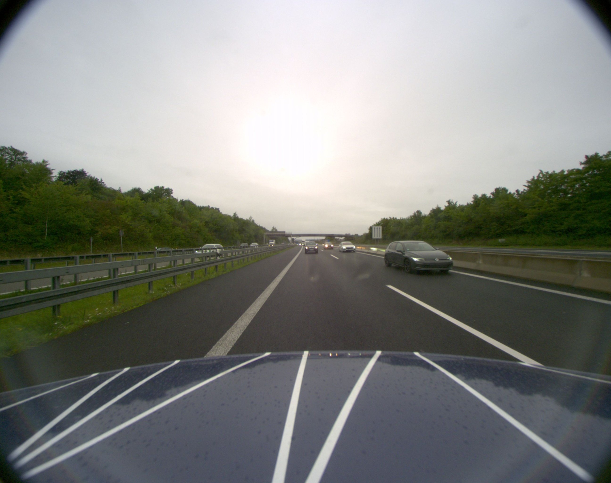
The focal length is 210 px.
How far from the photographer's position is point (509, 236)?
120ft

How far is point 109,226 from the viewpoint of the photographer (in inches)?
1442

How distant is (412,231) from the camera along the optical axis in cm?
6435

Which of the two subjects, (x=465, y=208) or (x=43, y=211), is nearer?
(x=43, y=211)

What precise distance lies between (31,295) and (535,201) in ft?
177

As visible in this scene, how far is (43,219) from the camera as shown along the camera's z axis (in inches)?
1145

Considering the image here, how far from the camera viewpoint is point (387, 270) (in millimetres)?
11666

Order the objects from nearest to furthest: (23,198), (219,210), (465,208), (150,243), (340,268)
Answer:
(340,268), (23,198), (150,243), (465,208), (219,210)

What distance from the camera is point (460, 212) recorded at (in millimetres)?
46374

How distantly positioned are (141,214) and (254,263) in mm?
41843

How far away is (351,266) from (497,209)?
40.3 metres

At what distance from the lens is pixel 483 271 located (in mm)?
9153

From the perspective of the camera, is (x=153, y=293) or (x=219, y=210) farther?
(x=219, y=210)

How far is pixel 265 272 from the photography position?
12104 mm

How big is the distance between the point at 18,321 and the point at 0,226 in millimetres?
39558

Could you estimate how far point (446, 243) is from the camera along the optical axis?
159 ft

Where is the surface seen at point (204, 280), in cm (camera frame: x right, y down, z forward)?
(-448, 159, 937)

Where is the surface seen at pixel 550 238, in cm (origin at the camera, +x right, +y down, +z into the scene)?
(3467, -81, 3050)

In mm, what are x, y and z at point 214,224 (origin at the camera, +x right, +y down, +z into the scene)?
(-30928, -6479, 72283)

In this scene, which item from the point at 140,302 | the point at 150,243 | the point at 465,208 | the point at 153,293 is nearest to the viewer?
the point at 140,302

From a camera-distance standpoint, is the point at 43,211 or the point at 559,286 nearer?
the point at 559,286

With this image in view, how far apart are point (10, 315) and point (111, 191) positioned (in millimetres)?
82809

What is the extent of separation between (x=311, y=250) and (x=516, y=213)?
3844 cm
